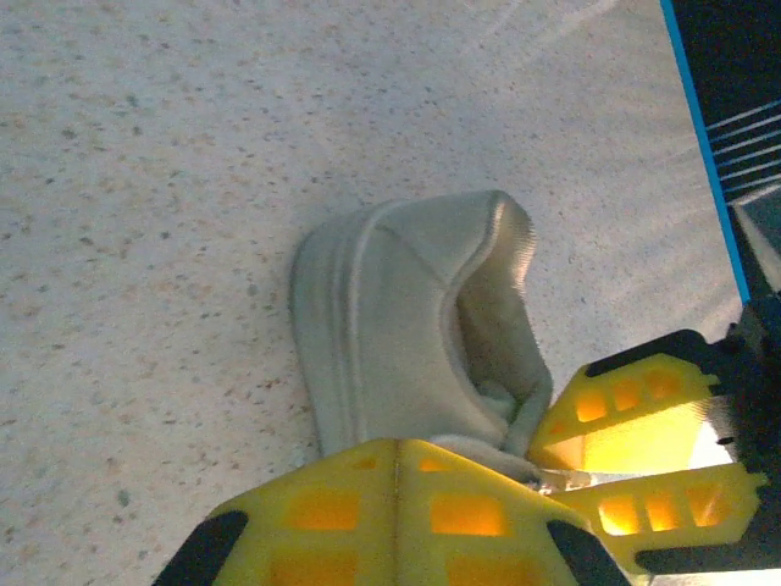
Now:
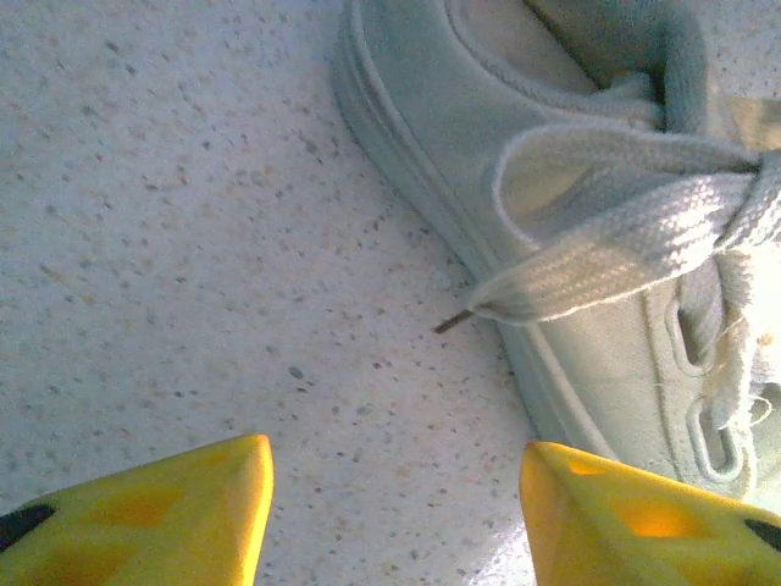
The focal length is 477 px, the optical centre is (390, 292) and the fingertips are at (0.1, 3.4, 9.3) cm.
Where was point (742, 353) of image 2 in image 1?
out of view
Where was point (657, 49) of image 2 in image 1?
[528, 390]
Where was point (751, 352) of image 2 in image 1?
out of view
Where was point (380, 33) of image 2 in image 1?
[377, 272]
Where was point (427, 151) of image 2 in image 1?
[364, 372]
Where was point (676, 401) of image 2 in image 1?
out of view
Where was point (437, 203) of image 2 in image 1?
[343, 398]
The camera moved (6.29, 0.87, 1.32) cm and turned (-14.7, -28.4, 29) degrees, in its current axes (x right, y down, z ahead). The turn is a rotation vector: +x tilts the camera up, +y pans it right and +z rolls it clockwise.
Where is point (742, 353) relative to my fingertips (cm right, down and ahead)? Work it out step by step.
Match in image 1: out of view, so can't triangulate
Depth by eye ≈ 12.4 cm
Right of the camera ≈ 9.3 cm
Down from the camera ≈ 1.6 cm
Offset = (right, down, depth) − fingertips = (9.3, 1.6, 12.4) − (0.1, 3.4, 9.3) = (9.2, -1.8, 3.1) cm
Between the fingers? no
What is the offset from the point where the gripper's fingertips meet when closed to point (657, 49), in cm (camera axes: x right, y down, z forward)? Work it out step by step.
Match in image 1: (528, 390)
Lens distortion: small
Without the rotation = (528, 390) rotated by (14.7, 28.4, -29) degrees = (859, 99)
Shift in x = 859 − 657 = 202 px
Pixels from centre = 859 − 390 = 469 px
Depth = (focal length × move right − pixels from centre × move ahead) ÷ shift = (477 × 6.29 − 469 × 1.32) ÷ 202 = (3000.33 − 619.08) ÷ 202 = 2381.25 ÷ 202 = 11.8 cm
Right of the camera = (x − centre x) × depth ÷ focal length = (657 − 390) × 11.8 ÷ 477 = 6.6 cm
Down from the camera = (y − centre y) × depth ÷ focal length = (49 − 292) × 11.8 ÷ 477 = -6.0 cm
Offset = (right, down, depth) − fingertips = (6.6, -6.0, 11.8) − (0.1, 3.4, 9.3) = (6.5, -9.4, 2.5) cm
Between the fingers? no
